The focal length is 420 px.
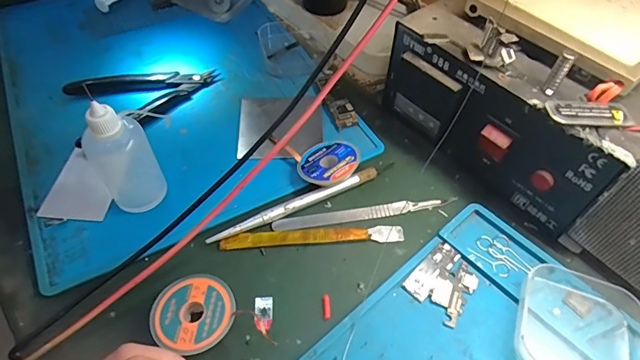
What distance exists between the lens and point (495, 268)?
0.873ft

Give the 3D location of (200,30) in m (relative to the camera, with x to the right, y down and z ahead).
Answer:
(-0.118, -0.147, 0.413)

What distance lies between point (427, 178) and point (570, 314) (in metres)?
0.124

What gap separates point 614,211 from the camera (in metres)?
0.240

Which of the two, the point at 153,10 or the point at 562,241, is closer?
the point at 562,241

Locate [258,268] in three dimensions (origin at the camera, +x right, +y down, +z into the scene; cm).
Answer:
(-3.9, 5.7, 26.8)

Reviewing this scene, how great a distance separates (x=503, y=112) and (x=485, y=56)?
3.6cm

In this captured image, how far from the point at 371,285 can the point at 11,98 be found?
353 millimetres

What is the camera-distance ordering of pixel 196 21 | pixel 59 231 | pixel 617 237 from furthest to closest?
pixel 196 21 → pixel 59 231 → pixel 617 237

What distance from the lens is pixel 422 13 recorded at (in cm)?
28.8

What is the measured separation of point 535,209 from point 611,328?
78mm

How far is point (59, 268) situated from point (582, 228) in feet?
1.072

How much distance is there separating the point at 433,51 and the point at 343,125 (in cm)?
9.6

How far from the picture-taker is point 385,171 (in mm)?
316

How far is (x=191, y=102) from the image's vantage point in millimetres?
354

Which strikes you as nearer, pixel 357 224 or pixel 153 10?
pixel 357 224

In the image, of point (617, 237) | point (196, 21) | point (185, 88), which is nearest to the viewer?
point (617, 237)

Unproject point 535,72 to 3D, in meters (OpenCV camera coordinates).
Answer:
(0.130, -0.065, 0.253)

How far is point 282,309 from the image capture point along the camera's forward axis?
25.3 centimetres

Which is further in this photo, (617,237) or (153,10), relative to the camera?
(153,10)

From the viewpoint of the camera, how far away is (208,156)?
336mm

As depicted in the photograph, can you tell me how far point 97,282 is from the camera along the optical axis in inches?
10.00

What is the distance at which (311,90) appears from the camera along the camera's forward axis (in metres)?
0.351
